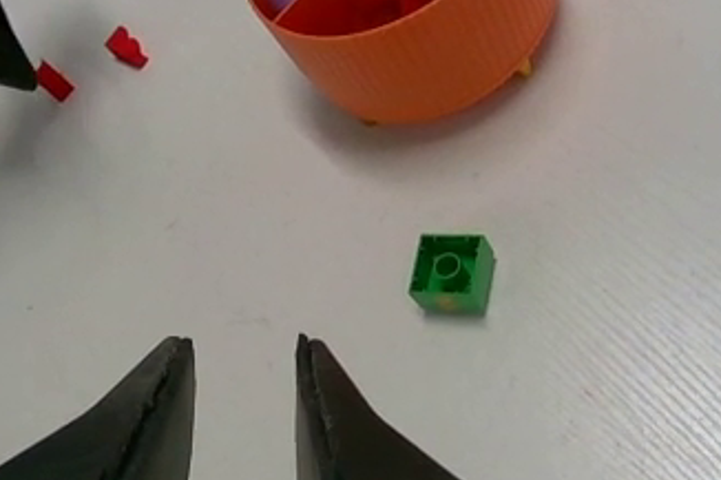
### Trimming the picture from its right side, which would disappear sooner: the green lego @ [454, 264] or the red lego @ [120, 43]? Format: JSON
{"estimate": "the green lego"}

### If the red lego @ [120, 43] were shoved straight away from the green lego @ [454, 264], which way would it slide in the camera's view, right or left? Format: JSON
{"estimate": "left"}

### Towing the red lego @ [120, 43] and the green lego @ [454, 264] away from the lens together, is the red lego @ [120, 43] the trailing one? Format: JSON
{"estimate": "no"}

